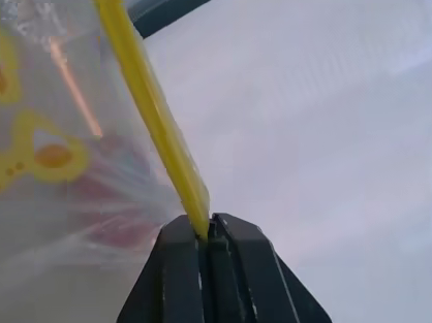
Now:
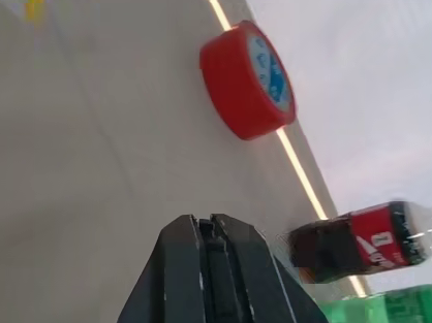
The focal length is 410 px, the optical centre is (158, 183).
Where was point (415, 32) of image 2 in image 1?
[274, 135]
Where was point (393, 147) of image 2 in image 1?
hidden
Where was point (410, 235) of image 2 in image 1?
out of view
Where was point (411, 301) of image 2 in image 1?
out of view
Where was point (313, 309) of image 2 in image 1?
on the gripper
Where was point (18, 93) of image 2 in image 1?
out of view
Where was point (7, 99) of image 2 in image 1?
out of view
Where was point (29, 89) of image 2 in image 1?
out of view
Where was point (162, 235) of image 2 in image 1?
on the gripper
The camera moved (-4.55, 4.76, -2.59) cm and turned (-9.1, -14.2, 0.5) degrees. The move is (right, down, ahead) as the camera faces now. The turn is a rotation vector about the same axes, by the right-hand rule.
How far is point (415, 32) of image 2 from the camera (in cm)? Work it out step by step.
Same point in image 1: (274, 135)
Lens distortion: too large to triangulate
Depth by eye ≈ 63.2 cm
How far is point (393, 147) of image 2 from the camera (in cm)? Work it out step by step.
Same point in image 1: hidden, so can't triangulate
Depth by eye ≈ 67.8 cm
